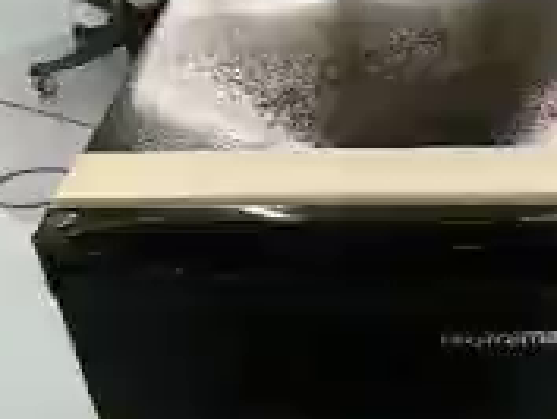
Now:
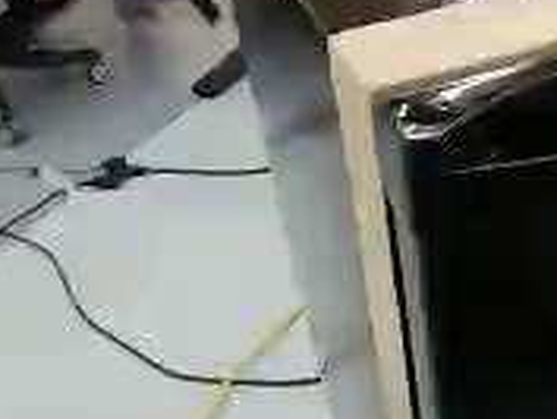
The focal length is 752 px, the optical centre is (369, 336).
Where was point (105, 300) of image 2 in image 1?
hidden
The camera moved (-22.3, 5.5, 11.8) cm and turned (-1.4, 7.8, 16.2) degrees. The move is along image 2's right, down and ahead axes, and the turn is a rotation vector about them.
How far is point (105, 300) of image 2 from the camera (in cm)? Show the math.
Same point in image 1: hidden, so can't triangulate
Depth by eye ≈ 150.7 cm
